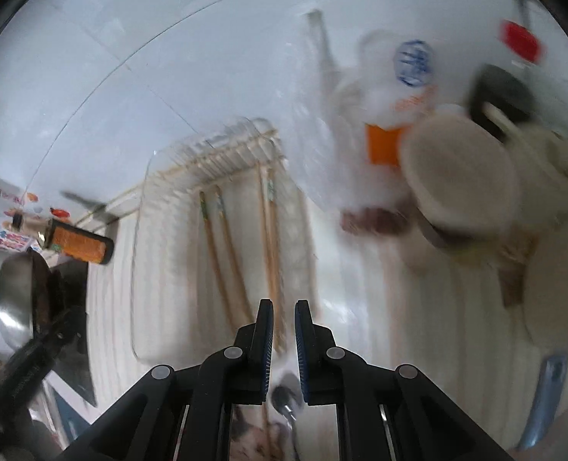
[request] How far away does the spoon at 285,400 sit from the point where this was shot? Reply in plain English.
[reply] The camera is separated from the spoon at 285,400 by 22 centimetres.
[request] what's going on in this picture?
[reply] a black gripper is reaching over a cluttered white tiled counter with a pale plastic bin holding chopsticks, some loose utensils, a plastic bag and some blurry containers around it.
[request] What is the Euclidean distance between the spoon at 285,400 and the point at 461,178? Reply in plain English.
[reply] The distance separating the spoon at 285,400 and the point at 461,178 is roughly 27 centimetres.
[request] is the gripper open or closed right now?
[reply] it looks slightly open
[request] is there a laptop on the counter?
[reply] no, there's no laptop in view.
